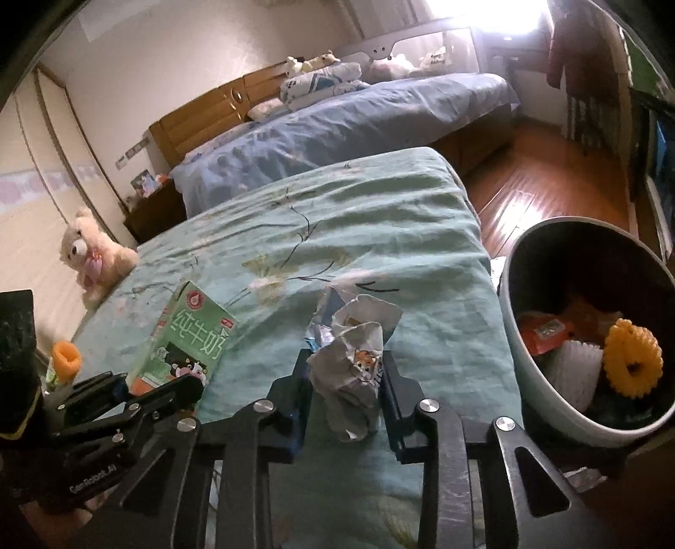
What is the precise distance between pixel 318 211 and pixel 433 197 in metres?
0.106

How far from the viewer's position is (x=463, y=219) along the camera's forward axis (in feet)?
0.546

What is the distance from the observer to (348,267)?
0.552 ft

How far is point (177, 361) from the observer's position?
0.130 meters

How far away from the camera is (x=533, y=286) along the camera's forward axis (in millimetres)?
165

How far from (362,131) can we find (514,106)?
126.5cm

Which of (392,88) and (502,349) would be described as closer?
(502,349)

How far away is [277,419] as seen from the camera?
7.4cm

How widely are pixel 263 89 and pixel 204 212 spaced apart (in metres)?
1.846

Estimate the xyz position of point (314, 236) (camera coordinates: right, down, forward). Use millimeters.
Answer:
(-20, -45, 209)

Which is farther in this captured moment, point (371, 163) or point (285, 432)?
point (371, 163)

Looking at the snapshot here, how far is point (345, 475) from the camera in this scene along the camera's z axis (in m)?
0.085

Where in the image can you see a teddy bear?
[90,255]

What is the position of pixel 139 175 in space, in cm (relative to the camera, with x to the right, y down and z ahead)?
(-139.9, -81.3, 127.9)

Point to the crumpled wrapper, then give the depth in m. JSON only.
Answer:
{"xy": [357, 359], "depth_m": 0.095}

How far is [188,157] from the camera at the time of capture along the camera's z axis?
1391 mm

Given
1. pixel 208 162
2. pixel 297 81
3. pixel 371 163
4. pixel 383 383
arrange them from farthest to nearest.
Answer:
pixel 297 81 > pixel 208 162 > pixel 371 163 > pixel 383 383

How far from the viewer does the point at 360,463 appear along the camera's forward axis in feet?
0.285

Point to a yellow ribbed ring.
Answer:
[630,357]

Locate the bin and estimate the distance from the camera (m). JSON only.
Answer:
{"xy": [531, 359], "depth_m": 0.099}

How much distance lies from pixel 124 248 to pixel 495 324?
1.935ft
